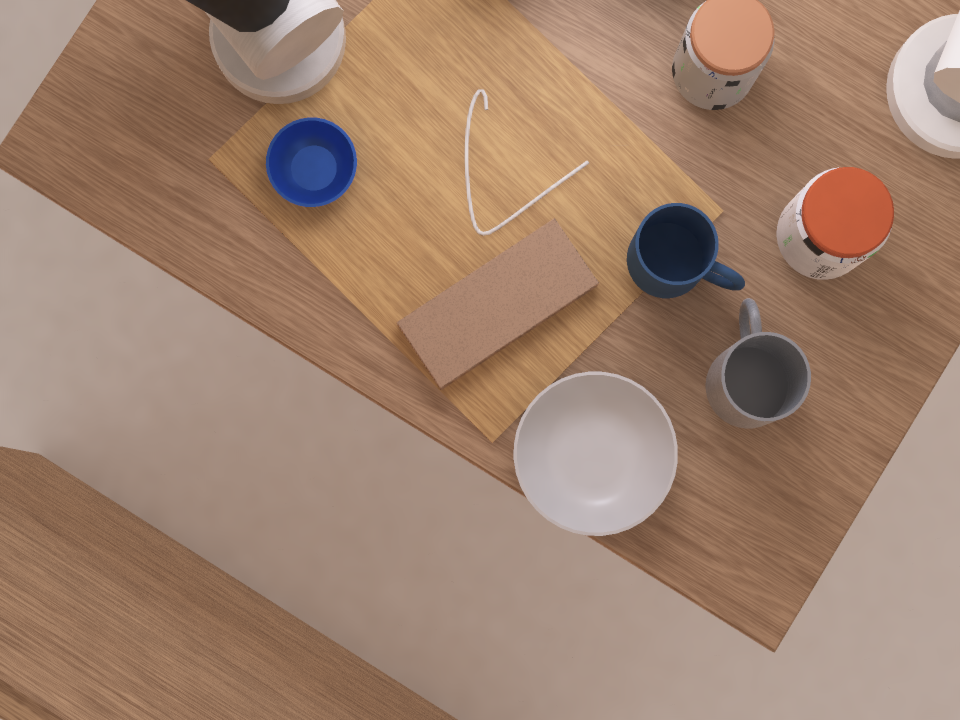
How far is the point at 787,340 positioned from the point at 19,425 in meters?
1.359

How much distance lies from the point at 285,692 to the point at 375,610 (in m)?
0.763

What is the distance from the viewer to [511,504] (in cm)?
253.2

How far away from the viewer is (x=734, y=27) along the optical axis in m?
1.564

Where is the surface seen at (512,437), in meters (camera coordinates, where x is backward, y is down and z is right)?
(-1.659, 0.073, 0.031)

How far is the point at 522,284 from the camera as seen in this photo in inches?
64.91

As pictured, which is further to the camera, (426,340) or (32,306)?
(32,306)

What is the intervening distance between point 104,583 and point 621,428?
529 mm

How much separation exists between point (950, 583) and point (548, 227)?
1.153 metres

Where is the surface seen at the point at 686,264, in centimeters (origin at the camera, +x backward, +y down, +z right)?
(-166.9, -9.1, 19.6)

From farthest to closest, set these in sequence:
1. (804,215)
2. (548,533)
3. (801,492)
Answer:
(548,533) → (801,492) → (804,215)

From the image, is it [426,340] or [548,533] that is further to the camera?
[548,533]

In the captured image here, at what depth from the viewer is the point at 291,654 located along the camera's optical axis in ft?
6.801

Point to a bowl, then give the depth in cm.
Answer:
(595,453), 165.4 cm

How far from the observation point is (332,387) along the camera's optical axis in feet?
8.359

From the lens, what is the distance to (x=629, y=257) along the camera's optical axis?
1.645 m

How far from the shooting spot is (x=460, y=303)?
164.7 cm

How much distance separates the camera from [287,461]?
2.537 metres
